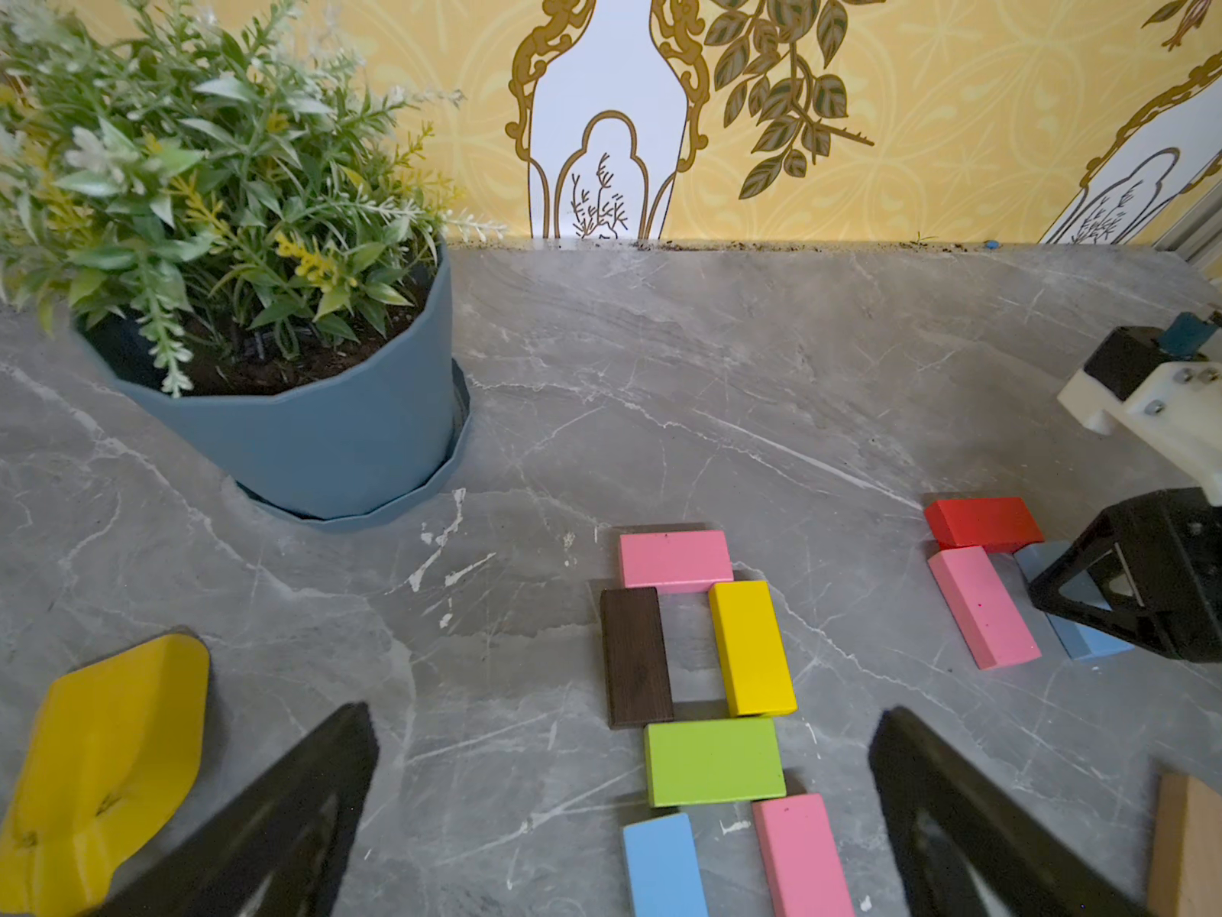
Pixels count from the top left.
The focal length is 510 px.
Measured across, the dark brown block at x=635, y=659 comes to 0.030 m.
